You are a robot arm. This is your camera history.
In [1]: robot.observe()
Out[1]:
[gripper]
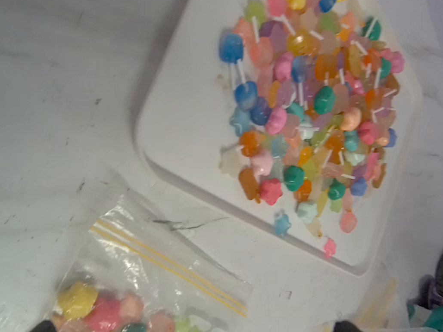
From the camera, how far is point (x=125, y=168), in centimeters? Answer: 19.6 cm
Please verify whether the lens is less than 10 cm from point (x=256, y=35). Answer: no
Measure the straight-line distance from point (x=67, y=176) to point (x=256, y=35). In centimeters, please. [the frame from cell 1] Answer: 17.3 cm
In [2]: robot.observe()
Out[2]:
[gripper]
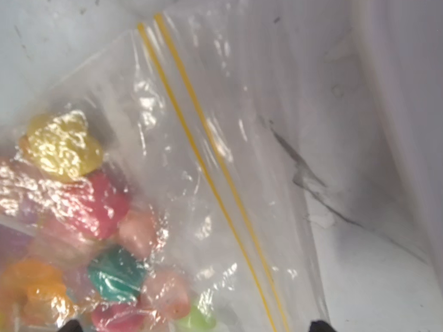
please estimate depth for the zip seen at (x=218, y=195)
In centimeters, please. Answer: 10.3 cm
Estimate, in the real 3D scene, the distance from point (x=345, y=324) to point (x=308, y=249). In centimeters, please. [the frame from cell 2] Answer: 4.7 cm
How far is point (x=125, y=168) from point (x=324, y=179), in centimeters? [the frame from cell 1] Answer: 22.3 cm
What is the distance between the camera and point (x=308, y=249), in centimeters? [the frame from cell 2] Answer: 11.4 cm
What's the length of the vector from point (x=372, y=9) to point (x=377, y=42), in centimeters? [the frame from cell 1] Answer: 3.5 cm
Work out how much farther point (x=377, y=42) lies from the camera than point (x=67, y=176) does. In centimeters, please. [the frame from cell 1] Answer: 17.6 cm
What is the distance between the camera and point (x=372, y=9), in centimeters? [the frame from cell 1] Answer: 34.7 cm
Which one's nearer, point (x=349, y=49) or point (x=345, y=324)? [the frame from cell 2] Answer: point (x=349, y=49)
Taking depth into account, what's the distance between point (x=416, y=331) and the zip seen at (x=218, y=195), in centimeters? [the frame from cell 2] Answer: 10.9 cm
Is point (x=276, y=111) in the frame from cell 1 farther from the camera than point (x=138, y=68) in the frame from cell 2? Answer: yes
